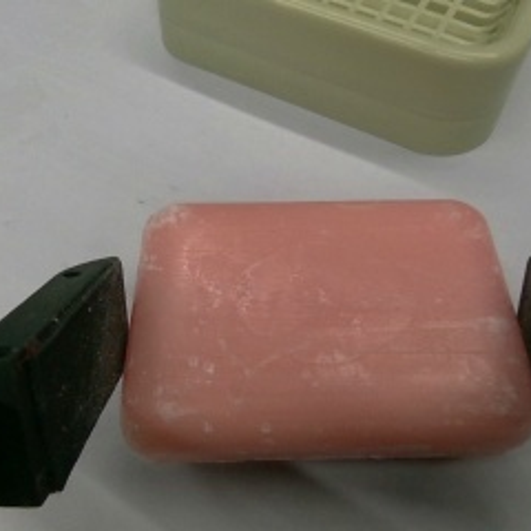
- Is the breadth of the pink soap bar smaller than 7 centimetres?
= yes
